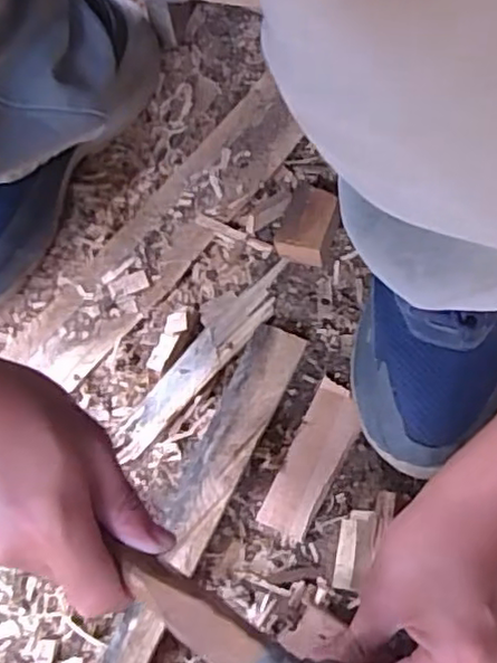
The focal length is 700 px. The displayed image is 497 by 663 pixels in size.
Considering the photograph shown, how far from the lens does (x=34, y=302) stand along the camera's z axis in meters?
0.513

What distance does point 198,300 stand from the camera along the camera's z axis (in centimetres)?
50.0

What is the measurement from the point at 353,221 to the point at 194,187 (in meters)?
0.188

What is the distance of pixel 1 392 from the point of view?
316 millimetres

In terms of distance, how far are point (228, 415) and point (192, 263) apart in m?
0.121

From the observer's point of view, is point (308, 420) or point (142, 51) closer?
point (308, 420)

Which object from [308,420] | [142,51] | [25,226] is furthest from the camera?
[142,51]

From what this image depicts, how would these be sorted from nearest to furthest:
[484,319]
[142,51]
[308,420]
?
[484,319] → [308,420] → [142,51]

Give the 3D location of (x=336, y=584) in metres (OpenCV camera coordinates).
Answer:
(0.053, 0.150, 0.408)

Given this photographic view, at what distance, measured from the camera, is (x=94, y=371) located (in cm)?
48.5

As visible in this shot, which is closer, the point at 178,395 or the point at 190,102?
the point at 178,395

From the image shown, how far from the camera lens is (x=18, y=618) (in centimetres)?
43.3

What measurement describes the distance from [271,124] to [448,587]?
1.175ft

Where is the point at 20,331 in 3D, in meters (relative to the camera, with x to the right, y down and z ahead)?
(-0.156, 0.000, 0.505)

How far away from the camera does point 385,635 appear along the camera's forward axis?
0.357 m

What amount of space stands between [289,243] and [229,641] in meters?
0.266

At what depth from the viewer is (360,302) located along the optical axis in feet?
1.597

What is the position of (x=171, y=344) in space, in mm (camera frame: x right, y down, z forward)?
(-51, 9, 486)

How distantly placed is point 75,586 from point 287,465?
0.543ft

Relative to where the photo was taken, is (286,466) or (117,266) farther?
(117,266)

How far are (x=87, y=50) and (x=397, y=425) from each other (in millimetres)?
302

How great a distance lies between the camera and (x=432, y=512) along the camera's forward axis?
344 mm

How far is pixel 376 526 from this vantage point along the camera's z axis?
410 millimetres
